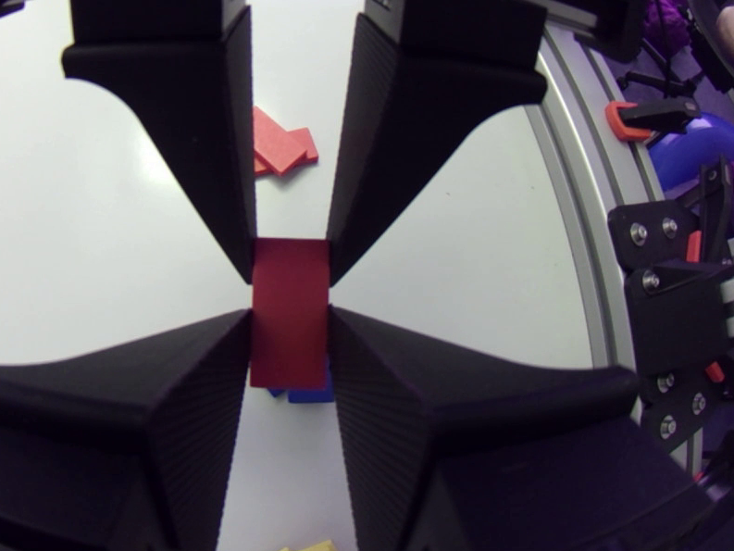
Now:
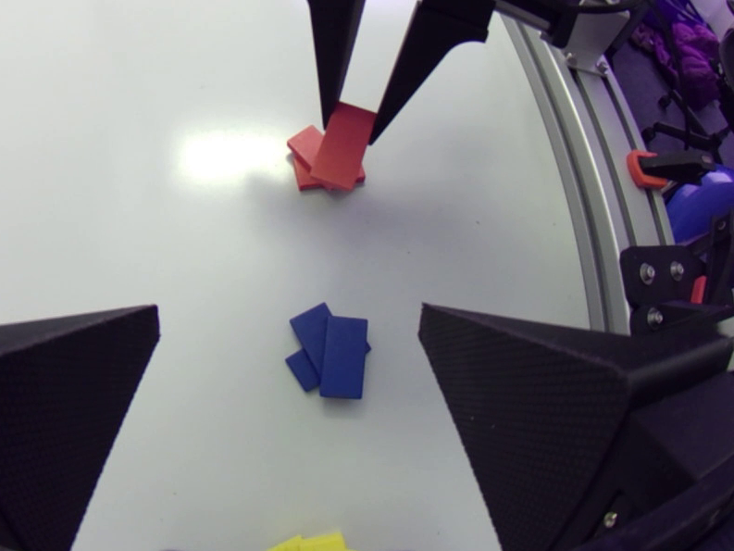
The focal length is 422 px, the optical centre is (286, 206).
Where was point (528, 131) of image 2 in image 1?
hidden
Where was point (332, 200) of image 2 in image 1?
[283, 184]
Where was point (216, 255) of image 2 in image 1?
[163, 255]
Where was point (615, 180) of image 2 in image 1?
[594, 134]
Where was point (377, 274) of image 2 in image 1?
hidden
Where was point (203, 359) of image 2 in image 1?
hidden
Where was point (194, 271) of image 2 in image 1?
[142, 275]
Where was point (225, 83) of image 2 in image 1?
hidden
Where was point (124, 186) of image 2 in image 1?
[63, 191]
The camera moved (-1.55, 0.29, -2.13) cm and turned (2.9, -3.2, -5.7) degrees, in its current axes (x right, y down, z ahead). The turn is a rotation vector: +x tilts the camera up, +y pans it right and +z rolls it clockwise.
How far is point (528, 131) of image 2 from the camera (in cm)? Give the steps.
Same point in image 1: hidden, so can't triangulate
Depth: about 28.8 cm
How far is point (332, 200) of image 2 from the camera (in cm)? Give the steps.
Same point in image 1: (283, 184)
Lens distortion: small
Corrected for the turn = (283, 184) rotated by (-2.9, 3.2, 5.7) degrees = (308, 206)
Parallax in x = 308 - 332 = -24 px
Pixels from centre = 308 - 286 = 22 px
Depth = (focal length * move right - pixels from centre * move ahead) / parallax = (422 * (-1.55) - 22 * (-2.13)) / (-24) = (-654.1 - (-46.86)) / (-24) = -607.24 / (-24) = 25.3 cm
